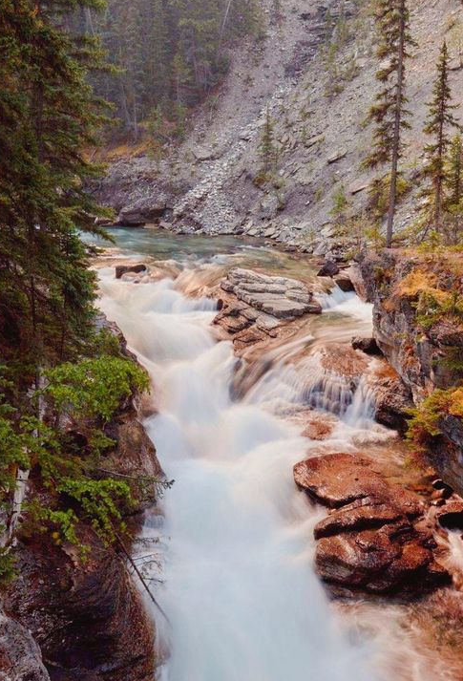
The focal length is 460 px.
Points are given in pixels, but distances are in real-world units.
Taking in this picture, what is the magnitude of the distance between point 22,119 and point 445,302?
643cm

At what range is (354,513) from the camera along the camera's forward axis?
8.49 m

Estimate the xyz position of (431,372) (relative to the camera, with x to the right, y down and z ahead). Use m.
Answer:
(3.87, 0.61, 8.64)

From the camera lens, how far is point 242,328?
1785 cm

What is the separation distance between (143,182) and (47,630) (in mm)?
50493

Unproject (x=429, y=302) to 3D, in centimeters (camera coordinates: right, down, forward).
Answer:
(375, -71, 856)

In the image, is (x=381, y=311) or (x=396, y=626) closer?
(x=396, y=626)

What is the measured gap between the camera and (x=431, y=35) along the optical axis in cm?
4477

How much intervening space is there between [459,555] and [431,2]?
5780 cm

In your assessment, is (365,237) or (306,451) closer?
(306,451)

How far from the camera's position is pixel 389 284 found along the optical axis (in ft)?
41.6

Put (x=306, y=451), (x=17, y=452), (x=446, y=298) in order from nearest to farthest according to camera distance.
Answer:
(x=17, y=452) → (x=446, y=298) → (x=306, y=451)

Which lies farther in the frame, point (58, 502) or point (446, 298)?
point (446, 298)

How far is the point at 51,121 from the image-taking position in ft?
31.2

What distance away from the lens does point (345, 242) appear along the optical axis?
29.2 meters

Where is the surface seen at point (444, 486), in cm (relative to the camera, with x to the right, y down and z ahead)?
(460, 316, 952)

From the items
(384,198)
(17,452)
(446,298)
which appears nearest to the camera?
(17,452)

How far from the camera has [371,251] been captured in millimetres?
17281

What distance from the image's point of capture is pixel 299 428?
12.4 meters

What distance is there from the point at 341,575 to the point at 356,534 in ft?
2.60

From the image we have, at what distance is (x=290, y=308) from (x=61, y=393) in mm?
14509

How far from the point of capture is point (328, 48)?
56476 millimetres

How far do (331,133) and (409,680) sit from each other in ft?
150
